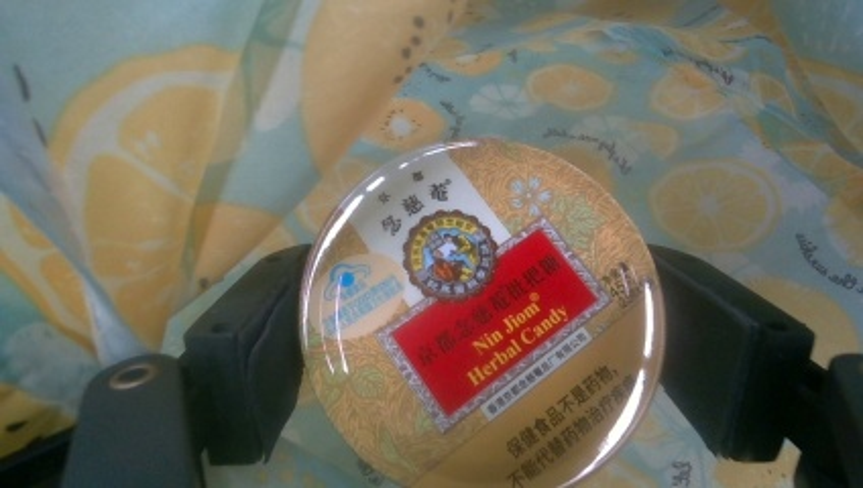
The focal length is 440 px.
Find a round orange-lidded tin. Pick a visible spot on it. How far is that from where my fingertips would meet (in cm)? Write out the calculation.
Where the fingertips would meet: at (469, 273), depth ~ 11.4 cm
Round orange-lidded tin: at (483, 320), depth ~ 7.1 cm
Forward = object depth - fingertip depth = 7.1 - 11.4 = -4.3 cm
Right of the fingertips ~ -0.1 cm
Down from the fingertips ~ 0.5 cm
Straight-line distance = sqrt(forward**2 + right**2 + down**2) = sqrt((-4.3)**2 + (-0.1)**2 + 0.5**2) = 4.3 cm
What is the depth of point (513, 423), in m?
0.067
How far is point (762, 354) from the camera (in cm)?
6.2
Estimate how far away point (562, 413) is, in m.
0.068
